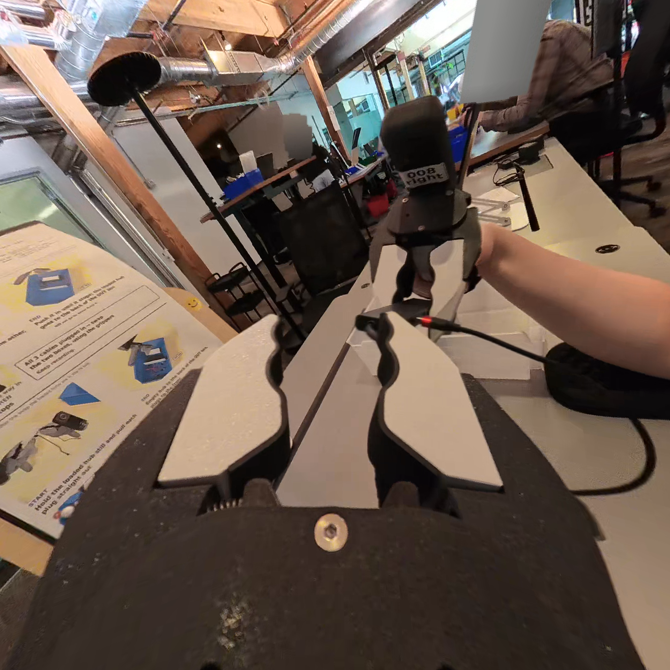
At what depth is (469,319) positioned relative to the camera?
0.582 meters

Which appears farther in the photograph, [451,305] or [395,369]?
[451,305]

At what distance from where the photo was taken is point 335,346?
73.3 cm

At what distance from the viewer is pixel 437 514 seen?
52 mm

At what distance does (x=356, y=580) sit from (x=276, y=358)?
0.225 ft

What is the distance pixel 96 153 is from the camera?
2.311 meters

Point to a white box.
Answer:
[489,344]

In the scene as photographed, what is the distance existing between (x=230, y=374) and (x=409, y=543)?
66 millimetres

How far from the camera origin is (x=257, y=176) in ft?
7.444

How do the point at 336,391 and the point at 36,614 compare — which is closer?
the point at 36,614

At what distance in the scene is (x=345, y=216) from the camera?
65.11 inches

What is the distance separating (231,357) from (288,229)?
5.771 ft

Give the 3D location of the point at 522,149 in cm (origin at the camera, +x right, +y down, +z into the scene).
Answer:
(86.0, -84.9, 128.9)

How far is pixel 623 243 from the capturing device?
55.1 centimetres

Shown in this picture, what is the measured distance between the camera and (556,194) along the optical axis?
3.001 feet

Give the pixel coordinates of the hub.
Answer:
(399, 310)

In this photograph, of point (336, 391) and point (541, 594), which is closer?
point (541, 594)

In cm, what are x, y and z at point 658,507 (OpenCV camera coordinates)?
(29.6, 15.8, 25.7)

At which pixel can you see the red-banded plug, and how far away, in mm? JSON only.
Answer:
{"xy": [426, 321], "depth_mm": 186}

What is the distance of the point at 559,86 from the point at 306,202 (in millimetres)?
1474
